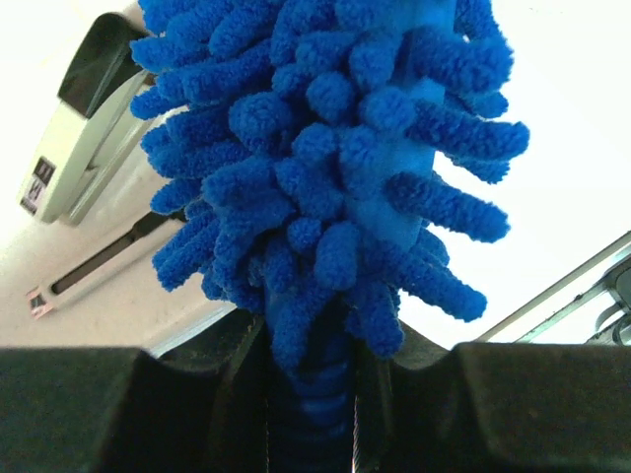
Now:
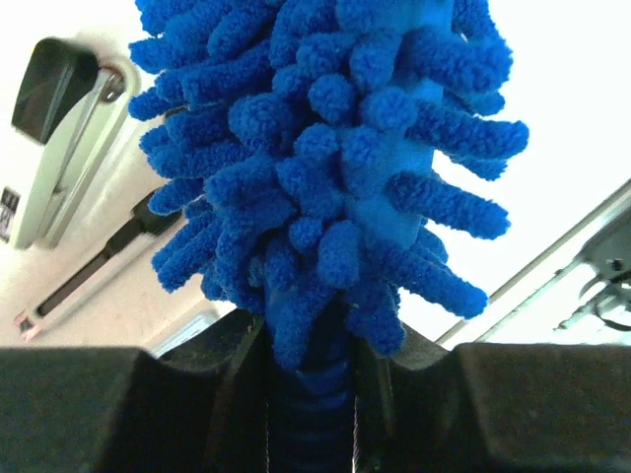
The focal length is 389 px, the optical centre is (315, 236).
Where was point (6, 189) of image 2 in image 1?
[41, 159]
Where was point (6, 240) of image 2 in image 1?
[32, 213]
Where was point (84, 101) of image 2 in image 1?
[131, 81]
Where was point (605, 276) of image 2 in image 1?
[626, 304]
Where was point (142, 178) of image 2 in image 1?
hidden
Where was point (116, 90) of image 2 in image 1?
hidden
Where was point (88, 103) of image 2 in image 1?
[134, 84]
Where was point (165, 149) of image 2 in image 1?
on the gripper
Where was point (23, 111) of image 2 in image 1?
[71, 85]
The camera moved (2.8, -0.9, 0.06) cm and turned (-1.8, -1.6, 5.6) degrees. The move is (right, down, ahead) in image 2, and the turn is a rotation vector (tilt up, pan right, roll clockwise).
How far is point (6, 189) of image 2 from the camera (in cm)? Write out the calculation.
Match in image 1: (41, 159)
Lens distortion: small
With the camera's turn undone = (41, 159) rotated by (1.8, 1.6, -5.6) degrees = (49, 174)
Shift in x = 49 − 6 = 43 px
Pixels from centre = 49 − 315 = -266 px
Depth = (focal length × move right − pixels from centre × move ahead) / shift = (389 × 2.8 − (-266) × 0.06) / 43 = (1089.2 − (-15.96)) / 43 = 1105.16 / 43 = 25.7 cm
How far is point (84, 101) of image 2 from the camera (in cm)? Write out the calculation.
Match in image 1: (131, 81)
Lens distortion: small
With the camera's turn undone = (131, 81) rotated by (1.8, 1.6, -5.6) degrees = (127, 87)
Shift in x = 127 − 84 = 43 px
Pixels from centre = 127 − 315 = -188 px
Depth = (focal length × move right − pixels from centre × move ahead) / shift = (389 × 2.8 − (-188) × 0.06) / 43 = (1089.2 − (-11.28)) / 43 = 1100.48 / 43 = 25.6 cm
